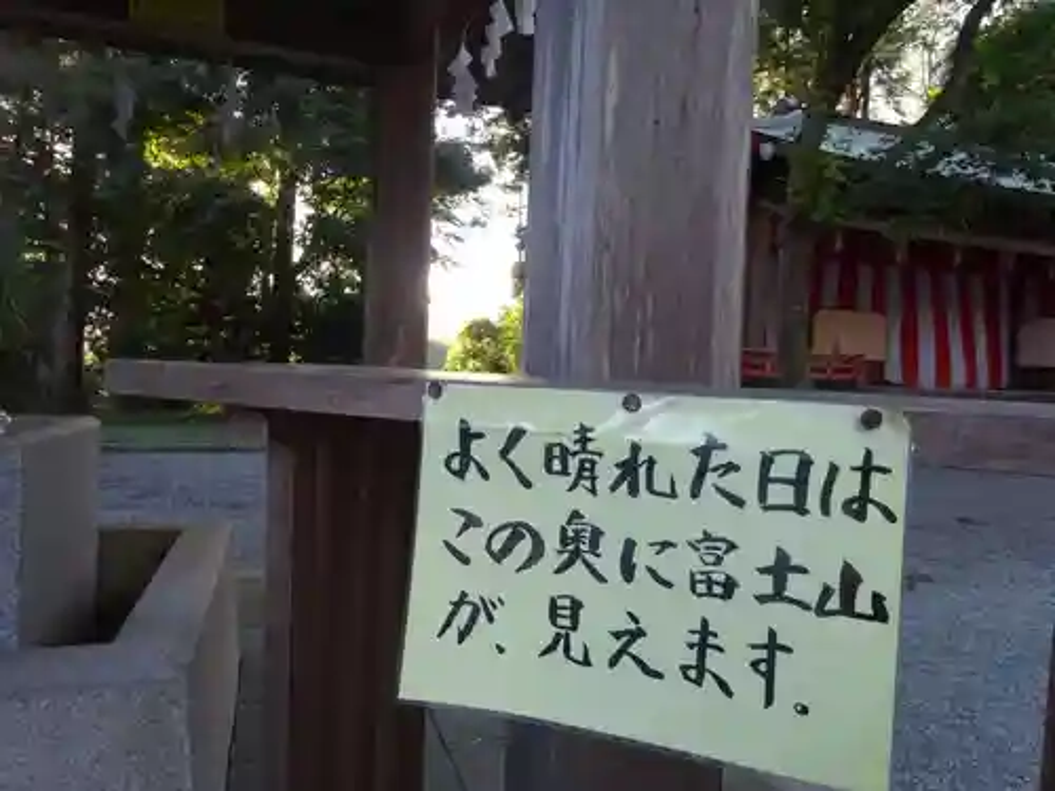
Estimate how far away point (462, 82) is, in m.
4.188
